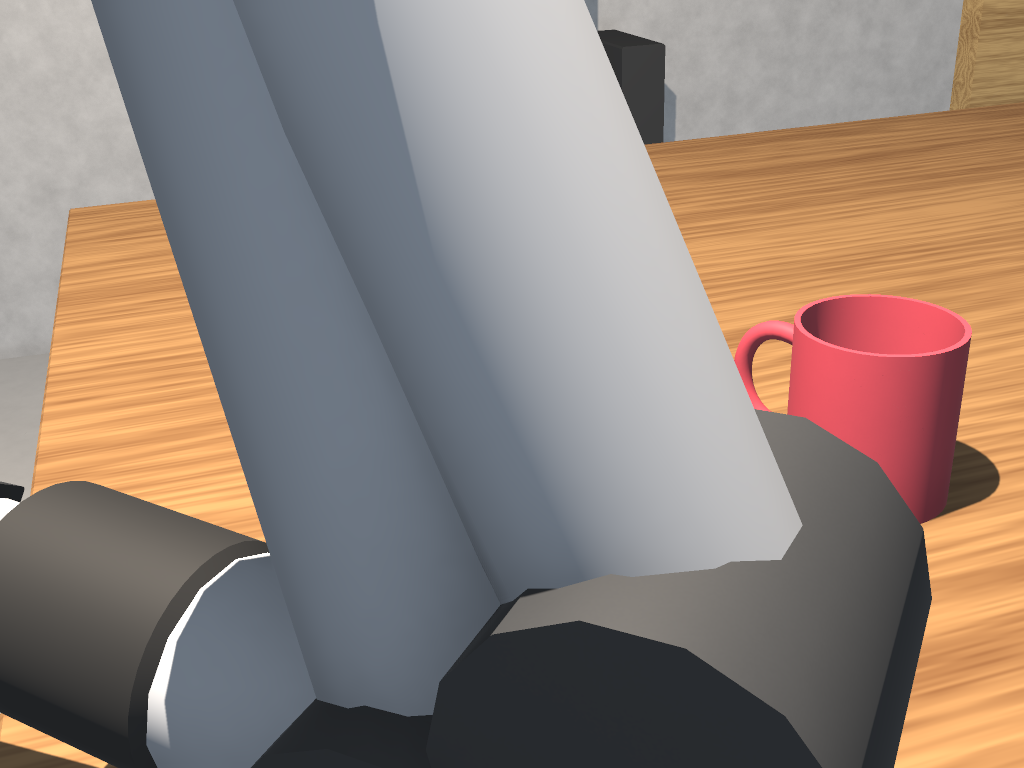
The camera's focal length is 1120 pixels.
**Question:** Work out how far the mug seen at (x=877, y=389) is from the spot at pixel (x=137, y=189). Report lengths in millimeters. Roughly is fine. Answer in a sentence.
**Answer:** It comes to 2254 mm.

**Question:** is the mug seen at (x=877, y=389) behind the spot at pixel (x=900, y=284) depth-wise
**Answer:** no

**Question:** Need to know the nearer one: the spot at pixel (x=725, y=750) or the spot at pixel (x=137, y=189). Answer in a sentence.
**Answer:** The spot at pixel (x=725, y=750) is closer to the camera.

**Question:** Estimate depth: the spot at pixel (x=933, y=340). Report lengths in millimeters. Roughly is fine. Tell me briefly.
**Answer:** 569 mm or so.

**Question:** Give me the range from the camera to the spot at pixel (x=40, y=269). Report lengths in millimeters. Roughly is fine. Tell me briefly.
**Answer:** Around 2502 mm.

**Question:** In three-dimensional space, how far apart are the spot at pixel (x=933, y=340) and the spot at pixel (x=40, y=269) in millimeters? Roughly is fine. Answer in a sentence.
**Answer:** I'd say 2325 mm.

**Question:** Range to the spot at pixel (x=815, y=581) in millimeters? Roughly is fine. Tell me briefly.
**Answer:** About 191 mm from the camera.

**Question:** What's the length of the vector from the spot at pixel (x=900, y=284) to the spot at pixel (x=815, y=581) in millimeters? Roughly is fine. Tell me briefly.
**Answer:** About 718 mm apart.

